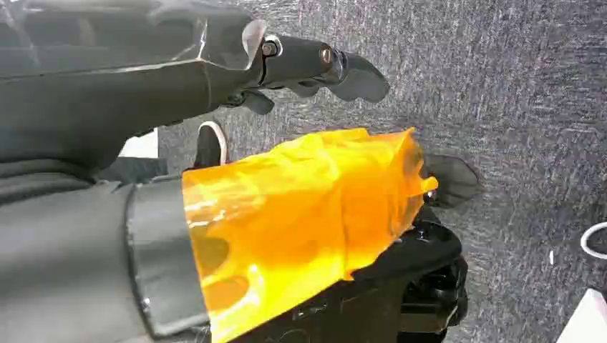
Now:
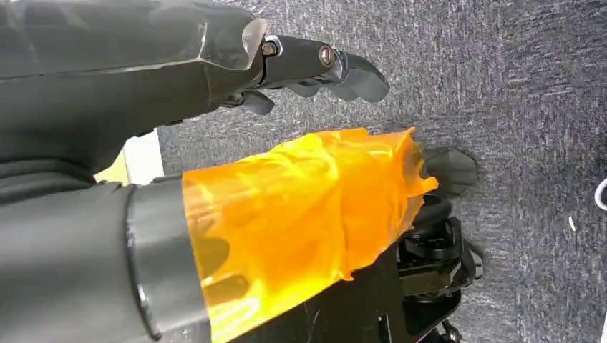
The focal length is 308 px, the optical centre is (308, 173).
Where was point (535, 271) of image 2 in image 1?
[503, 291]
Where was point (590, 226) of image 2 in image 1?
[567, 264]
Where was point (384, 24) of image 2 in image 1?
[423, 13]
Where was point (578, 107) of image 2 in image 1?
[594, 149]
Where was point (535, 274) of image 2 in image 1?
[503, 294]
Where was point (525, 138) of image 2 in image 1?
[532, 167]
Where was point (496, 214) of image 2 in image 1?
[483, 232]
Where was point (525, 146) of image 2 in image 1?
[530, 174]
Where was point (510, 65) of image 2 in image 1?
[540, 90]
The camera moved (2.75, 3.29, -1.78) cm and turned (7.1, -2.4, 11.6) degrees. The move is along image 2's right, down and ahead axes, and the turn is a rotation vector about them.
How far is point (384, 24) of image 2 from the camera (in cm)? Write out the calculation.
Match in image 1: (423, 13)
Lens distortion: small
With the camera's turn undone = (423, 13) rotated by (-7.1, 2.4, -11.6) degrees = (401, 37)
Disparity in x = 401 − 384 = 17 px
Pixels from centre = 401 − 308 = 93 px
Depth = (focal length × move right − pixels from centre × move ahead) ÷ disparity = (308 × 2.75 − 93 × (-1.78)) ÷ 17 = (847 − (-165.54)) ÷ 17 = 1012.54 ÷ 17 = 59.6 cm
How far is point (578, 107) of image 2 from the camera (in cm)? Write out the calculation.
Match in image 1: (594, 149)
Lens distortion: small
With the camera's turn undone = (594, 149) rotated by (-7.1, 2.4, -11.6) degrees = (607, 127)
Disparity in x = 607 − 578 = 29 px
Pixels from centre = 607 − 308 = 299 px
Depth = (focal length × move right − pixels from centre × move ahead) ÷ disparity = (308 × 2.75 − 299 × (-1.78)) ÷ 29 = (847 − (-532.22)) ÷ 29 = 1379.22 ÷ 29 = 47.6 cm
